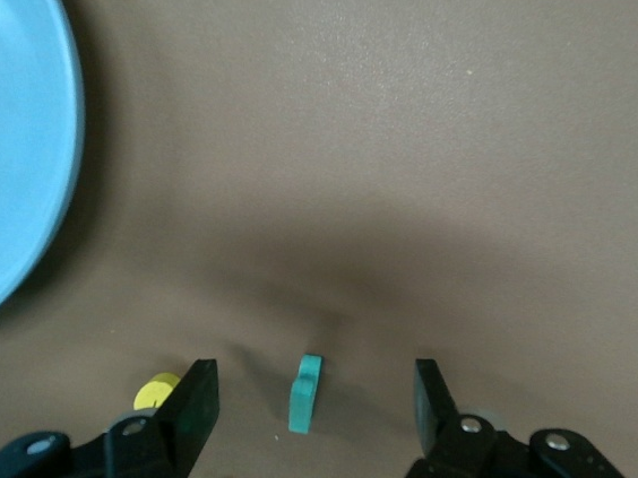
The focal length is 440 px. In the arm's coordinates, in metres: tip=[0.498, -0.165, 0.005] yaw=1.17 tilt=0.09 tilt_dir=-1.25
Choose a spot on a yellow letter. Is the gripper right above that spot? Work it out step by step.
Yellow letter: at (154, 393)
Where the gripper would land: (319, 360)
Error right in the image ≈ -0.069 m
Error up in the image ≈ -0.014 m
Image right, in the arm's axes = (cos(yaw), sin(yaw)) = (cos(1.17), sin(1.17)) = (0.390, 0.921)
Image up, in the arm's axes = (-sin(yaw), cos(yaw)) = (-0.921, 0.390)
Move = error right × image right + error up × image up = -0.069 × (0.390, 0.921) + (-0.014) × (-0.921, 0.390) = (-0.014, -0.069) m
Target = tip + move = (0.498, -0.165) + (-0.014, -0.069) = (0.484, -0.234) m
Length of the move = √((-0.014)² + (-0.069)²) = 0.070 m
Lined up (within 0.02 m)? 0.070 ≥ 0.02, so no
